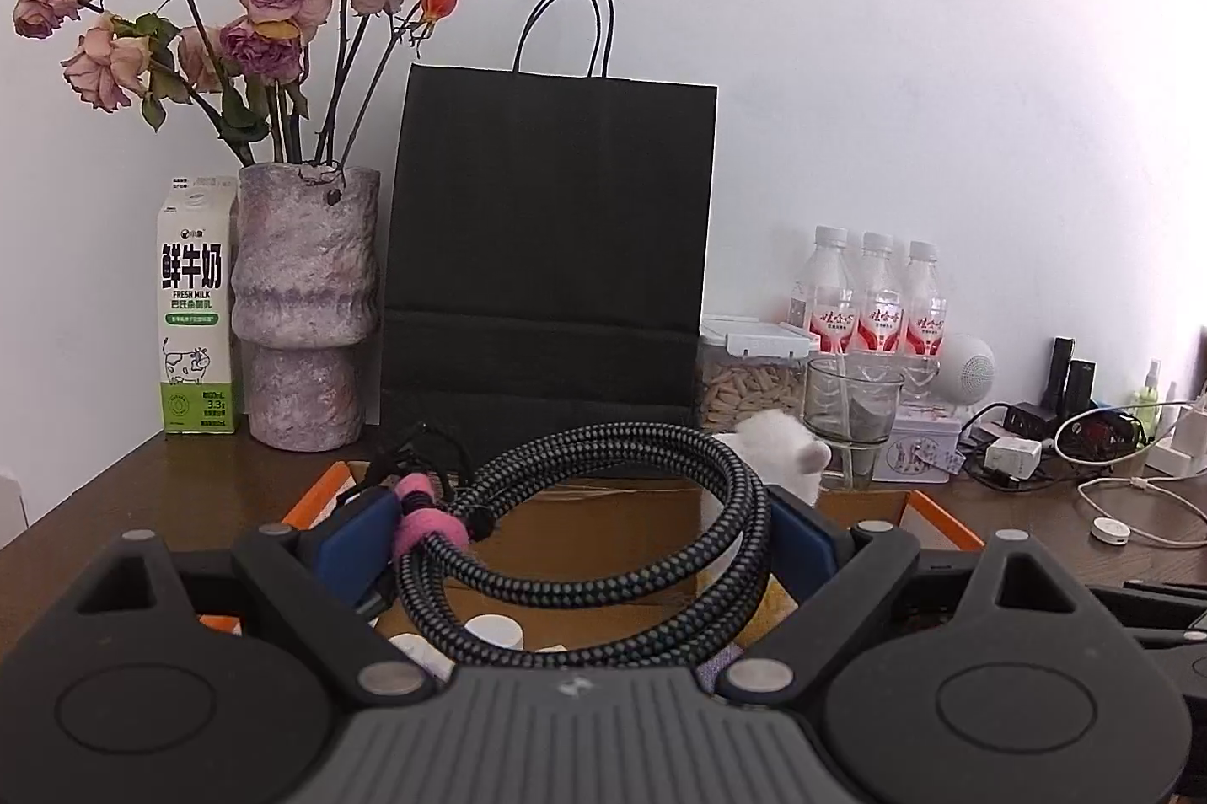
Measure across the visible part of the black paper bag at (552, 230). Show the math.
Real size: about 24.9 cm
Edge pixels: (391, 219), (705, 242)
Apparent size = sqrt((705 - 391)^2 + (242 - 219)^2) = 315 px
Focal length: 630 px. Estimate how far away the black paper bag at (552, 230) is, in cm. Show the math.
Distance = focal length * real size / apparent size = 630 * 24.9 / 315 = 49.8 cm
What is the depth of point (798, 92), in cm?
59.1
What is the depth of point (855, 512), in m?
0.327
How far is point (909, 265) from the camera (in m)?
0.613
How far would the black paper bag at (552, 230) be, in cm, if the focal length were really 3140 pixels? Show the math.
Distance = focal length * real size / apparent size = 3140 * 24.9 / 315 = 248.2 cm
